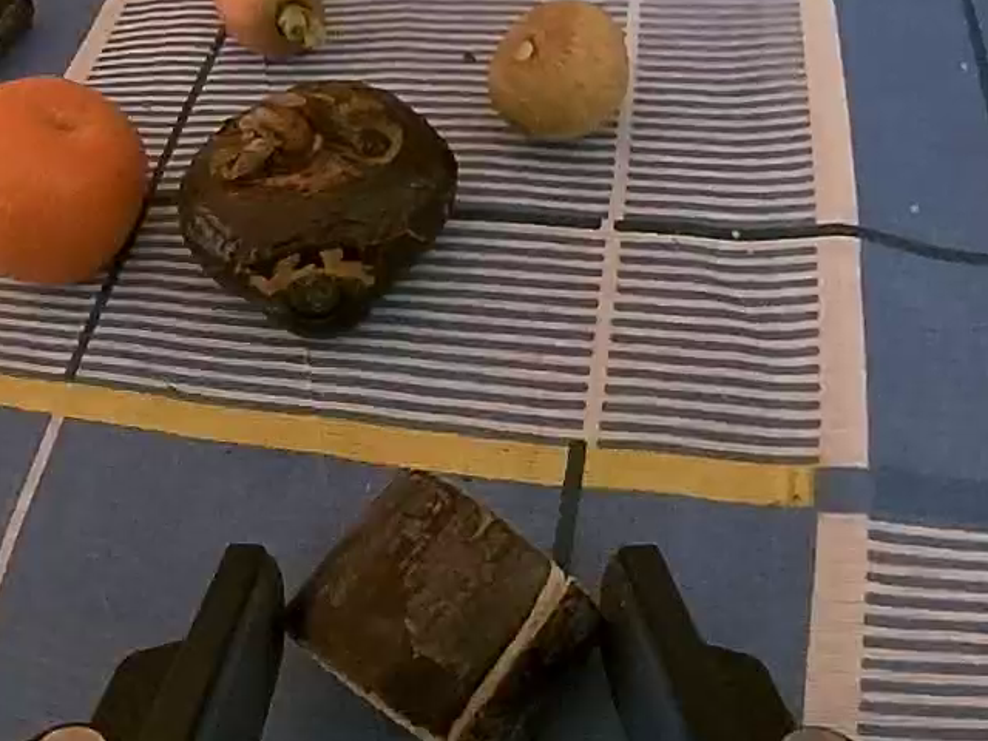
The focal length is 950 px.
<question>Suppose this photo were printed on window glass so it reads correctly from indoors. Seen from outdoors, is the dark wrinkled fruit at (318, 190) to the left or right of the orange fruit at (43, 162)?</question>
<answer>Left.</answer>
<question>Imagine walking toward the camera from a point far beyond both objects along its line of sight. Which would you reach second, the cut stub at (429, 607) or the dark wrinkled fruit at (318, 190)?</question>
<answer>The cut stub.</answer>
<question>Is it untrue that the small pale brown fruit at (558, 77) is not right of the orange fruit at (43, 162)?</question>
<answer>Yes.</answer>
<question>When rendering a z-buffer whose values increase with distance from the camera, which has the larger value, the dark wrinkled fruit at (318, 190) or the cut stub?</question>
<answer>The dark wrinkled fruit.</answer>
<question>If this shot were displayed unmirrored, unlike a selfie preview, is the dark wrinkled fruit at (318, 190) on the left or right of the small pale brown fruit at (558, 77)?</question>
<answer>Left.</answer>
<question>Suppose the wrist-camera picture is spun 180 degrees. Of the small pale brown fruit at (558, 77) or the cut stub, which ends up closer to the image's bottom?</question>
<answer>The small pale brown fruit.</answer>
